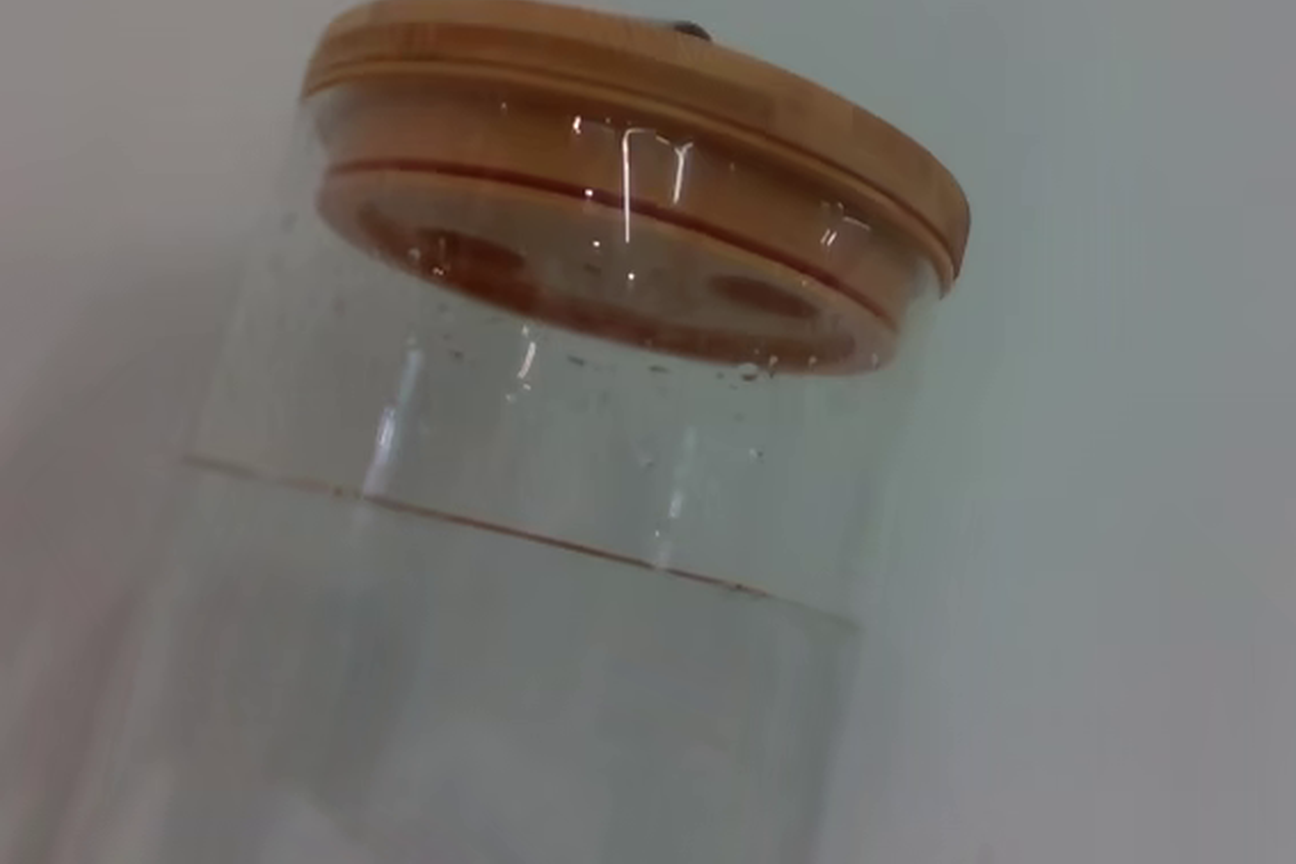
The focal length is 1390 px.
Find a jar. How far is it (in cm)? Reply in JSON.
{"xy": [499, 675], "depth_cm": 36.4}
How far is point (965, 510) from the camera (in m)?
0.412
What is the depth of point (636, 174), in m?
0.248
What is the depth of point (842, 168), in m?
0.256
